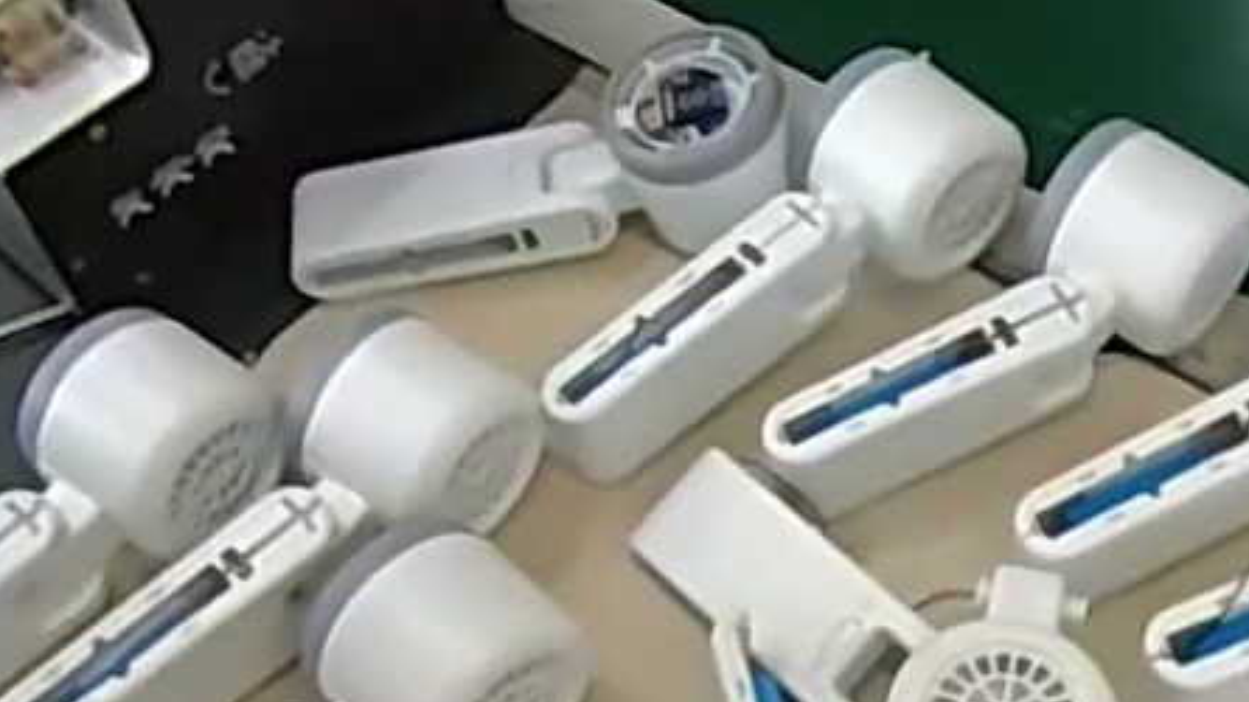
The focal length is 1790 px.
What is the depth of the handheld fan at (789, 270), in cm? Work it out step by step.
Edge pixels: (969, 90), (590, 481)
Physical size ~ 16.8 cm
Size in pixels = sqrt((969 - 590)**2 + (481 - 90)**2) = 545 px
Depth = focal length * physical size / size in pixels = 1790 * 16.8 / 545 = 55.2 cm
